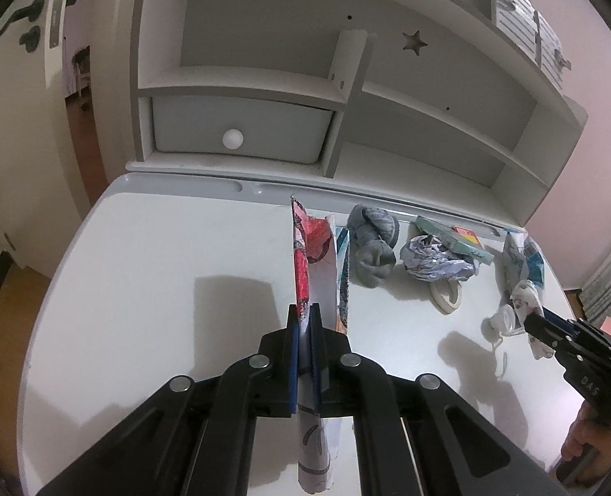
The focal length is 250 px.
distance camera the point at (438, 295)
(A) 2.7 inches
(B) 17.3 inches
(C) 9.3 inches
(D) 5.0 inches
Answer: C
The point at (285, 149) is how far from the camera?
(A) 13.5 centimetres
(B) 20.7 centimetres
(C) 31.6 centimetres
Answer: C
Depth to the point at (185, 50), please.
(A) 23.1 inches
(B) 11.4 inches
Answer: B
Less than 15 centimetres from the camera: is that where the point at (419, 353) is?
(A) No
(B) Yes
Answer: A
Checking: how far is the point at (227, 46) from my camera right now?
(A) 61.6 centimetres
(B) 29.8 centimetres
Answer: B
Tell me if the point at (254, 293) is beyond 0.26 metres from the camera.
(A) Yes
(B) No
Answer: B
